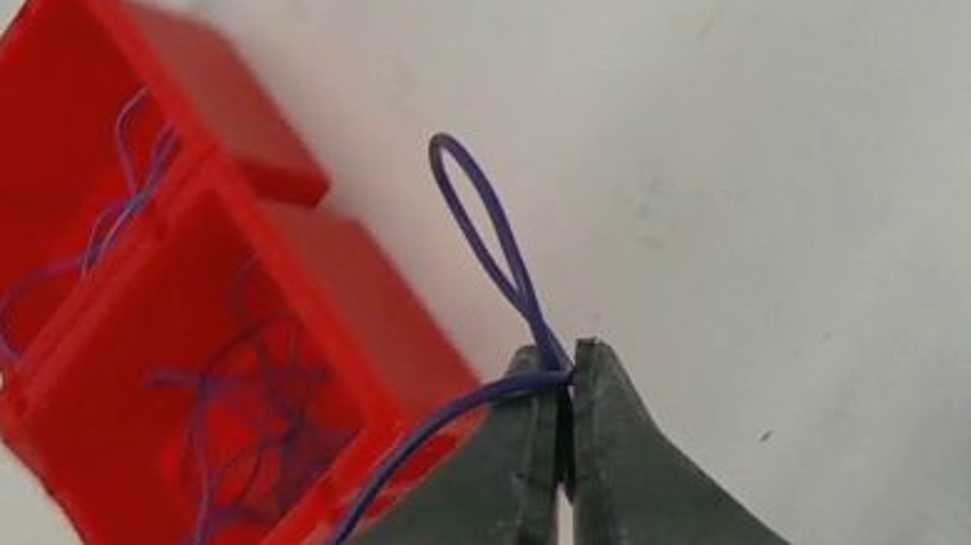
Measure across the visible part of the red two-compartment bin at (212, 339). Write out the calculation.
Real size ≈ 13.9 cm
Edges: (0, 385), (311, 158)
Size in the image = √((311 - 0)² + (385 - 158)²) = 385 px
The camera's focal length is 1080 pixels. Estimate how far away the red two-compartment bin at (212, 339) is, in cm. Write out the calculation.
Depth = focal length · real size / size in the image = 1080 · 13.9 / 385 = 39.0 cm
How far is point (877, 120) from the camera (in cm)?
33.8
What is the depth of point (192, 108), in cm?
37.0
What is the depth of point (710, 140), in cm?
36.3
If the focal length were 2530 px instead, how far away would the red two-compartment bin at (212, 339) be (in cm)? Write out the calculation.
Depth = focal length · real size / size in the image = 2530 · 13.9 / 385 = 91.3 cm
